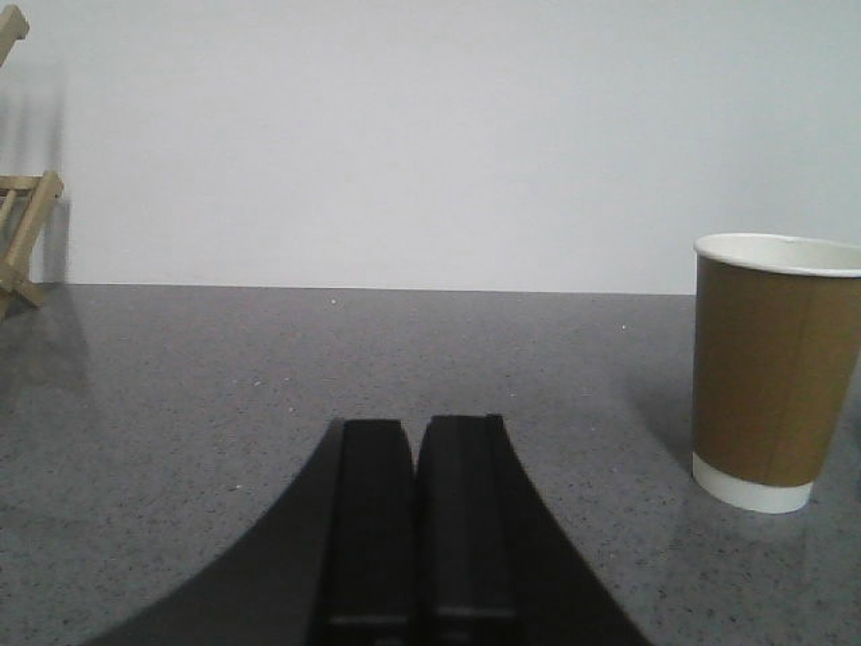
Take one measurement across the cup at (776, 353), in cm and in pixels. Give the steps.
Actual size ≈ 14.8 cm
Endpoints: (775, 512), (778, 236)
Size in pixels = √((778 - 775)² + (512 - 236)²) = 276 px
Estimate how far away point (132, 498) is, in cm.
34.8
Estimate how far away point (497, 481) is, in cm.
9.4
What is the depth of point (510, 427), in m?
0.428
